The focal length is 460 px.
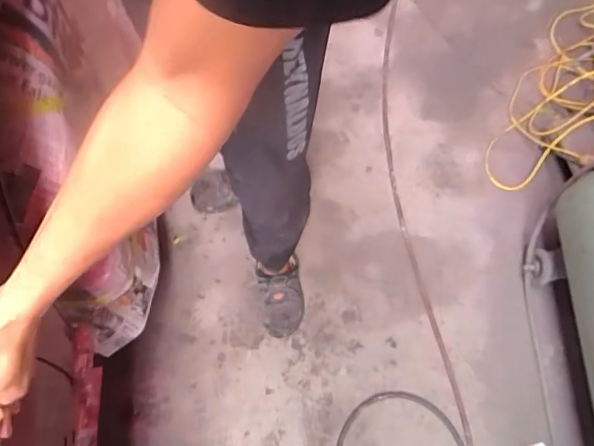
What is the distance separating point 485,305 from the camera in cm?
124.1

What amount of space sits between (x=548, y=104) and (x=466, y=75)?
0.25 m

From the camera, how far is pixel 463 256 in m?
1.27

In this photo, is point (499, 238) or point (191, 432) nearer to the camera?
point (191, 432)

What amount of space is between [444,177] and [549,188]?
9.97 inches

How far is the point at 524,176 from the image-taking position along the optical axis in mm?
1307

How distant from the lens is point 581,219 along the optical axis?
1.01 meters

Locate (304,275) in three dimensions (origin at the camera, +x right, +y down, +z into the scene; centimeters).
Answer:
(1.8, 14.5, 124.4)

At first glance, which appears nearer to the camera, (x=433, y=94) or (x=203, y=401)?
(x=203, y=401)

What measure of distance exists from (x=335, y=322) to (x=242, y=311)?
24.1 cm

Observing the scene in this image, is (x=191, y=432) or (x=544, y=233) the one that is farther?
(x=544, y=233)

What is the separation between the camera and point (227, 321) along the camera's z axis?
1.14 m

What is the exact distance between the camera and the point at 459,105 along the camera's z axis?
1.44m

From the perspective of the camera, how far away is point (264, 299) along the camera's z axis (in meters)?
1.14

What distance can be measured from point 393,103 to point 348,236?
482 mm

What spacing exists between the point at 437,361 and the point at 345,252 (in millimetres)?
358

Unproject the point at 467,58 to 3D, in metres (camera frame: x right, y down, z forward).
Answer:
(0.518, -0.502, 1.523)

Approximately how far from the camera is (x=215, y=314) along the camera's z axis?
3.764 ft

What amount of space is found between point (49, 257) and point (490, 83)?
4.624ft

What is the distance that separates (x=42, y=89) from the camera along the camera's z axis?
1.955 feet

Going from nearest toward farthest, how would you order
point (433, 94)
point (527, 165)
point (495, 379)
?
point (495, 379) < point (527, 165) < point (433, 94)

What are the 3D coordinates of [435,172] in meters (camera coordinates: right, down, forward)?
(0.388, -0.137, 1.363)

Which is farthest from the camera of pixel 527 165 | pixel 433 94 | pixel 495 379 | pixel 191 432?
pixel 433 94
